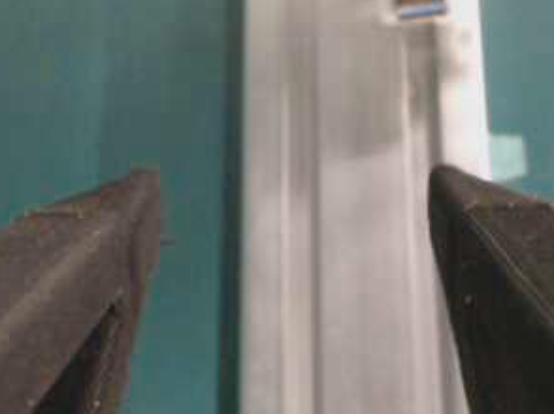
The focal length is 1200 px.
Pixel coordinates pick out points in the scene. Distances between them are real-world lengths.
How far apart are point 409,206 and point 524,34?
0.212ft

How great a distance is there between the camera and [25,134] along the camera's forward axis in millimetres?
333

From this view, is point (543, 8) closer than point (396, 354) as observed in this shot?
No

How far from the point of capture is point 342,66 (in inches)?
12.16

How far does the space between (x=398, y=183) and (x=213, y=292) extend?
0.182ft

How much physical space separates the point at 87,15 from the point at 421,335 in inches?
5.30

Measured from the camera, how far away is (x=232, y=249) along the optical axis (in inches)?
12.41

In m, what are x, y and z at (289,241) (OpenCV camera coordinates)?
(0.003, 0.009, 0.300)

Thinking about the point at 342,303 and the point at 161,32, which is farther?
the point at 161,32

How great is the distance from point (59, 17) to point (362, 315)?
127 millimetres

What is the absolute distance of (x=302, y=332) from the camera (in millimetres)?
293

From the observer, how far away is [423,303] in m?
0.291

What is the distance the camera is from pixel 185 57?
335mm

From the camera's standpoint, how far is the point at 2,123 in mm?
335

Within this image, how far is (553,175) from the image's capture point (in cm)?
31.2

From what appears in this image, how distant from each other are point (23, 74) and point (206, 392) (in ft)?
0.347

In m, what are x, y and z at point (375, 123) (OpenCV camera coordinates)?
(0.025, -0.021, 0.305)

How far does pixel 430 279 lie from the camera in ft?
0.962

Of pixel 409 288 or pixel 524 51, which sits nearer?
pixel 409 288

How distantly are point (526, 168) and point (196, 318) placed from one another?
9.4 cm

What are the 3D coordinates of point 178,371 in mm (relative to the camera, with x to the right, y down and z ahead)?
(-25, 41, 306)
